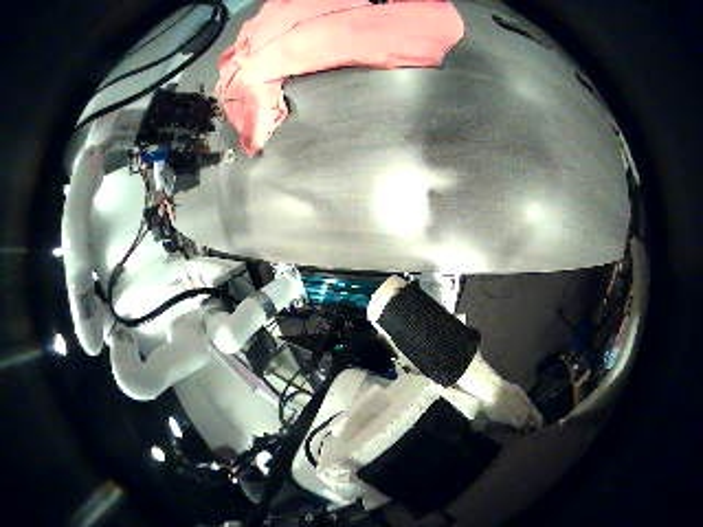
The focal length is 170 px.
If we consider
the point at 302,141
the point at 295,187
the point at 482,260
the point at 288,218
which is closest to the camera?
the point at 482,260

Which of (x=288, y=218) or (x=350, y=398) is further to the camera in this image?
(x=288, y=218)

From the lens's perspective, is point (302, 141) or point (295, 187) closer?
point (302, 141)

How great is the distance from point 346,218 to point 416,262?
5.85 inches

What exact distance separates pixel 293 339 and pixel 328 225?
1.310 ft

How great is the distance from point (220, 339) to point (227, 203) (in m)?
0.407

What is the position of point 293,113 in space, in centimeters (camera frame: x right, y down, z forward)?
(-10.3, -28.8, 24.8)

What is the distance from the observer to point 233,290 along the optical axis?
1.527 metres

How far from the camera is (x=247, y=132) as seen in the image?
29.5 cm

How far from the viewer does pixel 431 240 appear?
0.814 feet

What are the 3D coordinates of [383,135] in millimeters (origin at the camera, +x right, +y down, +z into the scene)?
(58, -189, 212)

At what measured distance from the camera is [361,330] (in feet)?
1.675

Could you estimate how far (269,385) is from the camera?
1.821 meters

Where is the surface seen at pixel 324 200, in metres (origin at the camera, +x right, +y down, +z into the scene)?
(-0.041, -0.111, 0.304)

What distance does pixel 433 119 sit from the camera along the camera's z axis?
0.171 metres

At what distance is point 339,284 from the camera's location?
0.494 metres

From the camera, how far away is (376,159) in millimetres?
233

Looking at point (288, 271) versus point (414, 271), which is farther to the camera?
point (288, 271)

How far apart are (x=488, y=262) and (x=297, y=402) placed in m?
4.238

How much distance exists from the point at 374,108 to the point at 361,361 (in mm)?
536

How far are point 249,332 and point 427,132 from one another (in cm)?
57.4

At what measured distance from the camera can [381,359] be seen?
398 millimetres

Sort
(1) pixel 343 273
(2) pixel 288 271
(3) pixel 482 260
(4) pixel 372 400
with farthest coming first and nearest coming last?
1. (2) pixel 288 271
2. (1) pixel 343 273
3. (3) pixel 482 260
4. (4) pixel 372 400
